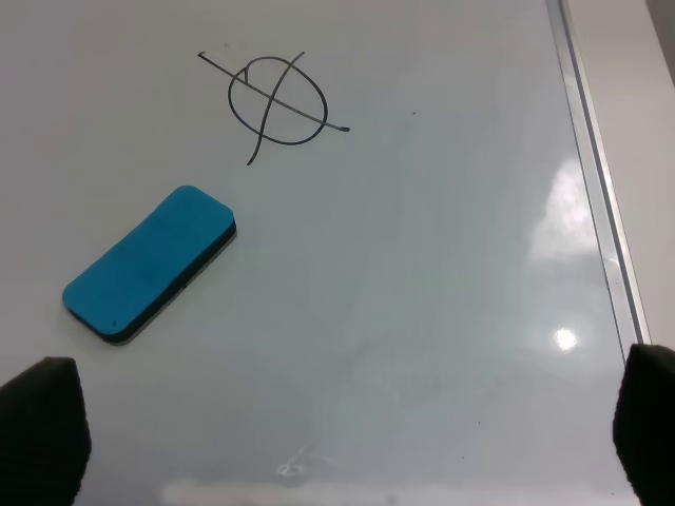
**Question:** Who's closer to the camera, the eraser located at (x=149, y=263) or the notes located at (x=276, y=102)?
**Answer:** The eraser is nearer.

